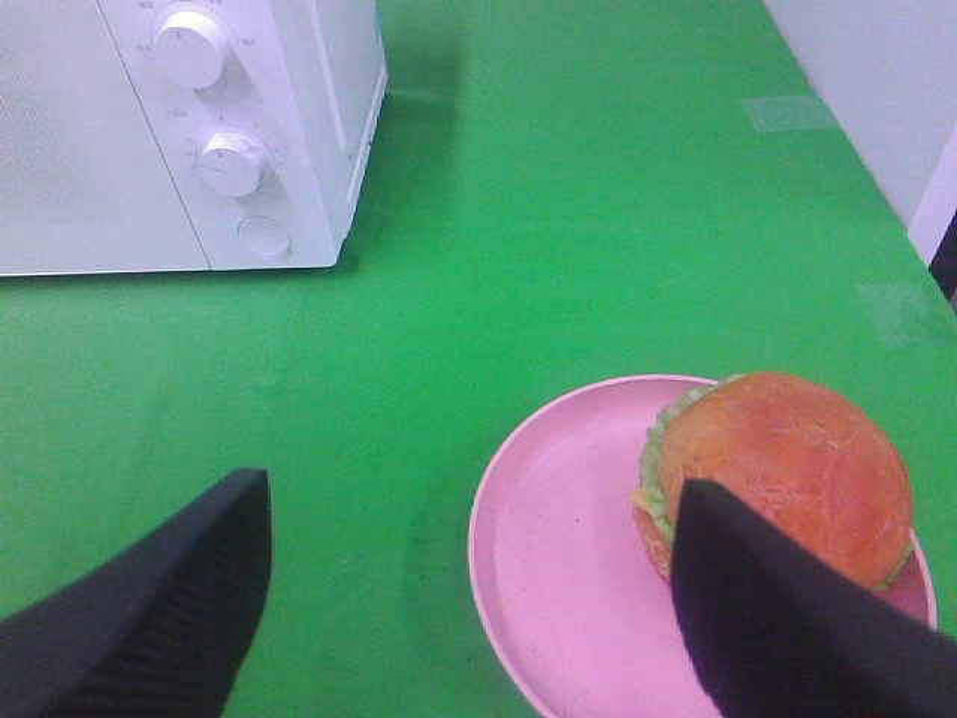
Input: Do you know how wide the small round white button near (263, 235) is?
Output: 3 cm
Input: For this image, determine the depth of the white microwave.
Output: 45 cm
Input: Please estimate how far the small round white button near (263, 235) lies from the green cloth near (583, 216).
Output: 24 cm
